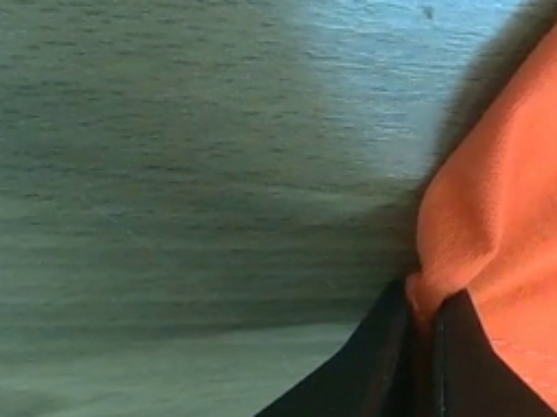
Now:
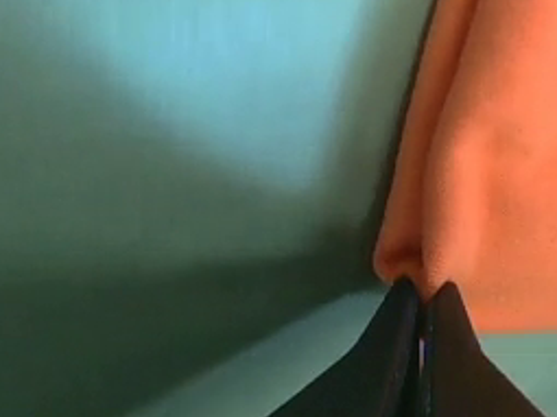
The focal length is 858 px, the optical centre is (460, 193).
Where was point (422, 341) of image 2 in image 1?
on the gripper
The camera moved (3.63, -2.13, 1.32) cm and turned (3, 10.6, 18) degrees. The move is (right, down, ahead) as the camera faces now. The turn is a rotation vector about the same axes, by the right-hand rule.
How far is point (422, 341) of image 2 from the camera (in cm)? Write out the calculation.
In image 1: it moves with the camera, so can't triangulate
Depth by eye ≈ 12.1 cm
